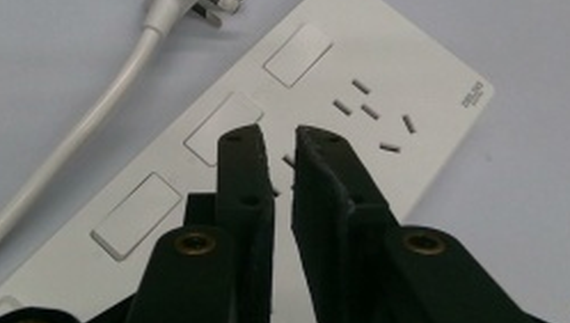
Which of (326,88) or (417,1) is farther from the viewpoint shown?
(417,1)

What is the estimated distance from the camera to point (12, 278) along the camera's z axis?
14.5 cm

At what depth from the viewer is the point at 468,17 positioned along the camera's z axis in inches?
9.99

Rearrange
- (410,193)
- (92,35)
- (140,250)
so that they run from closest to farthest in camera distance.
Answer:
(140,250) → (410,193) → (92,35)

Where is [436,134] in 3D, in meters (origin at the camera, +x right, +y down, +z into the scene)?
(0.057, -0.010, 0.196)

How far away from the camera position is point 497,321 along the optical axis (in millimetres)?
60

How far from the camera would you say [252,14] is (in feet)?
0.75

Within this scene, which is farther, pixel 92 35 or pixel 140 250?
pixel 92 35

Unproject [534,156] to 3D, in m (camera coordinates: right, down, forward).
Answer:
(0.111, -0.002, 0.231)

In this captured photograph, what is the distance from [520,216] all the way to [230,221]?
176 millimetres

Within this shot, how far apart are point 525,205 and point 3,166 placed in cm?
21.4

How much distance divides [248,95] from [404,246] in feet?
0.39

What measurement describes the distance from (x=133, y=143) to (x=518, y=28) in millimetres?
196

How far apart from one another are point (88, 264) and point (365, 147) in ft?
0.34

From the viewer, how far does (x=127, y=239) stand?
15.6 cm

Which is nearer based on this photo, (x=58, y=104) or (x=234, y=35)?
(x=58, y=104)

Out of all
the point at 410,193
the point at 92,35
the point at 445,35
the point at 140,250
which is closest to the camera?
the point at 140,250

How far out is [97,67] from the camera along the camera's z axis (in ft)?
0.67

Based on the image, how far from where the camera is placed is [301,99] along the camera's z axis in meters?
0.19

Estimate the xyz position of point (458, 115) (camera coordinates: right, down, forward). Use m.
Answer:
(0.068, -0.018, 0.201)

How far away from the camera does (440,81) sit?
0.672 feet

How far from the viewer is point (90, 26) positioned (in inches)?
8.23
